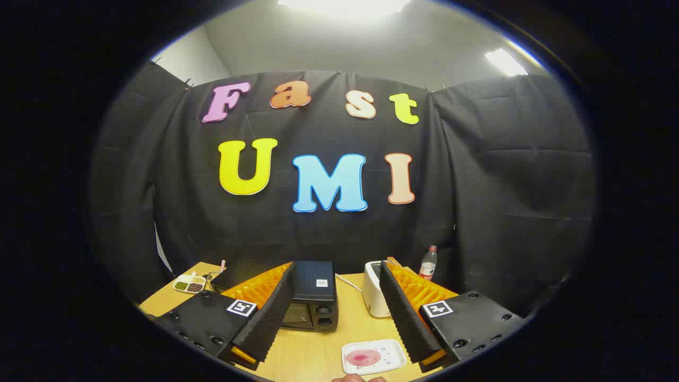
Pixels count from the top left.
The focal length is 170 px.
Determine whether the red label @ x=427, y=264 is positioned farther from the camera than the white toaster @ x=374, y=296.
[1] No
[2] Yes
[2] Yes
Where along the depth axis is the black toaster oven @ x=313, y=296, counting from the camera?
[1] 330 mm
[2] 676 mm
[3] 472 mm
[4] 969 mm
[1] 330 mm
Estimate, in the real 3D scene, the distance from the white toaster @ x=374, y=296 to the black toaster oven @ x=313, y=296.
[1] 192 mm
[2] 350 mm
[1] 192 mm
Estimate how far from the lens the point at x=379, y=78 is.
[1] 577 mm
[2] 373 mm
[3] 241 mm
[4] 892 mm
[4] 892 mm
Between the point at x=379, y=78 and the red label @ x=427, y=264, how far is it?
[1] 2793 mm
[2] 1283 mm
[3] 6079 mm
[2] 1283 mm
